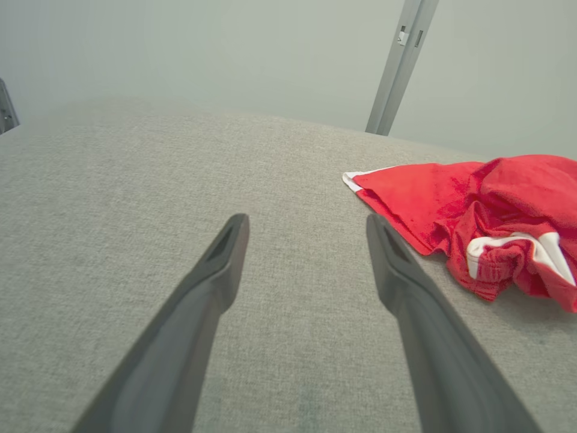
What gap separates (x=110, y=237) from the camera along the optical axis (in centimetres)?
21.6

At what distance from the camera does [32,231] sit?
0.695 ft

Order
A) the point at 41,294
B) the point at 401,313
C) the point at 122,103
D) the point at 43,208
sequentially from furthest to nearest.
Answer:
the point at 122,103
the point at 43,208
the point at 41,294
the point at 401,313

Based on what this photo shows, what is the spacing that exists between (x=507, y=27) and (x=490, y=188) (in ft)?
2.132

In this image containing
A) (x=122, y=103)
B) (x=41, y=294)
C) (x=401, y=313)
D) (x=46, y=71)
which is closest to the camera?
(x=401, y=313)

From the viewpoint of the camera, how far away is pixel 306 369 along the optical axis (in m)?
0.168

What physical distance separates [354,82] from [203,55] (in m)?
0.365

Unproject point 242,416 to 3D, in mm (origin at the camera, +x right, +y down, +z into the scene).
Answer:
(-23, 102, 150)

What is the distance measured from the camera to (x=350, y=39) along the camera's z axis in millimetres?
636

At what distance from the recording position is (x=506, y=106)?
0.701 metres

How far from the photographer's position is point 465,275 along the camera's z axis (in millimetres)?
214

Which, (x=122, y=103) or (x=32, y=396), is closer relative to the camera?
(x=32, y=396)

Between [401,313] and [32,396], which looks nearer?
[401,313]

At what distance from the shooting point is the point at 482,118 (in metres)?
0.727

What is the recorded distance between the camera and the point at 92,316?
0.174m

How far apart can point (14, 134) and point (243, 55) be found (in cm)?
49.5

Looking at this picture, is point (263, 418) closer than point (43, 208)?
Yes

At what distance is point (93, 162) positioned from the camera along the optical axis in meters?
0.283

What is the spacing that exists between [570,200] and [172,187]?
0.313m

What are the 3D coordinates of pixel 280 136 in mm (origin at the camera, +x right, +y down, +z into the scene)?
(-9, -106, 377)

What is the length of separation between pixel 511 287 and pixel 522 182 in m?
0.085

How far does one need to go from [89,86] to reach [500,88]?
1.031m

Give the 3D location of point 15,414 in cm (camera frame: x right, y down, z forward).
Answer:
(-13.1, 9.5, 13.8)
